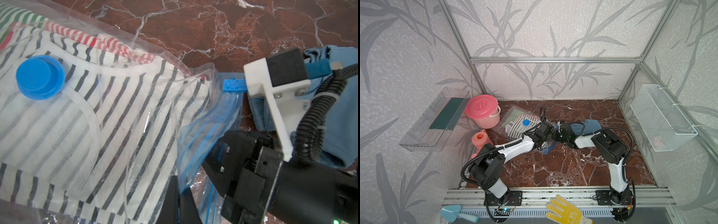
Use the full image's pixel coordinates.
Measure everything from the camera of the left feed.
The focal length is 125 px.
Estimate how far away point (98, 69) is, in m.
0.184
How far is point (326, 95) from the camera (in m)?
0.094
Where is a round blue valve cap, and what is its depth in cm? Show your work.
Pixel: (39, 77)
Edge pixels: (35, 56), (46, 99)
Apparent size = √((46 − 35)² + (99 − 56)²) = 44 px
True size ≈ 5.5 cm
Depth = focal length × true size / apparent size = 125 × 5.5 / 44 = 15.6 cm
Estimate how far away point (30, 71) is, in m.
0.154
